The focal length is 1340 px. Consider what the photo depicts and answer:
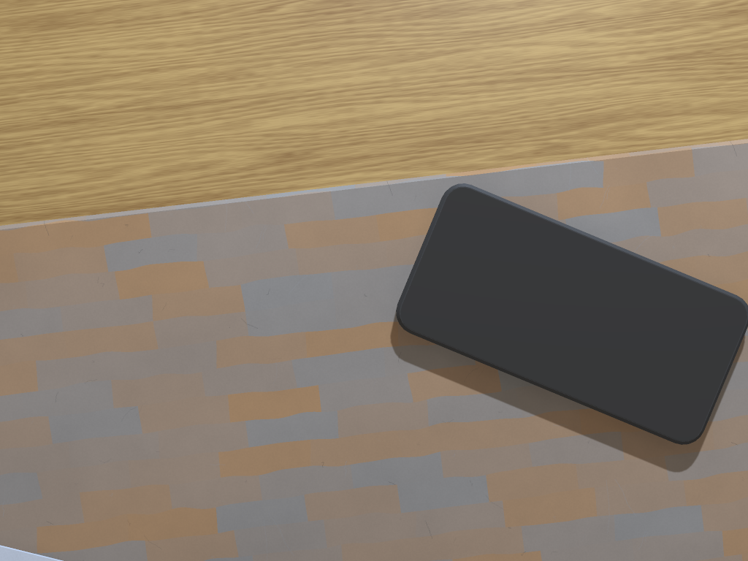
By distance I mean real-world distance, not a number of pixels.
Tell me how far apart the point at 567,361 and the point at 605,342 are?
0.064 ft

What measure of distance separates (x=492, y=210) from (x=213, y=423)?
164 millimetres

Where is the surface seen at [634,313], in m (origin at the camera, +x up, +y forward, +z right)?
(-0.015, 0.620, 0.120)

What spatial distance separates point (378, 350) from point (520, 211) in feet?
0.305

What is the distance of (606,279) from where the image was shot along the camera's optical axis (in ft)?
2.034

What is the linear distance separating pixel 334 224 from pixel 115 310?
0.111 metres

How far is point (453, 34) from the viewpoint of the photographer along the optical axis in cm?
143.6

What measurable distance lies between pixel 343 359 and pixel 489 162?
837mm

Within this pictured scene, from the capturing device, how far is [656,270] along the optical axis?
0.620 m

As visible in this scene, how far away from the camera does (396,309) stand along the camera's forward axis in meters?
0.627

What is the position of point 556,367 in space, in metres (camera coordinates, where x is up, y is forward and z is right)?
(-0.040, 0.621, 0.084)

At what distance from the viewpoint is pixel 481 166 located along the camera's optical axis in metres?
1.439

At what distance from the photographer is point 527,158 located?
143.8 centimetres

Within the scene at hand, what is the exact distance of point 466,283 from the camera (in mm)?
620

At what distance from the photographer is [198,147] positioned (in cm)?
143.8

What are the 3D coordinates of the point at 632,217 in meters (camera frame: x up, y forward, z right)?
(0.030, 0.628, 0.121)

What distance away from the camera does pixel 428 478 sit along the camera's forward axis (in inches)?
24.81

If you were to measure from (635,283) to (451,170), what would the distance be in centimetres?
82.8
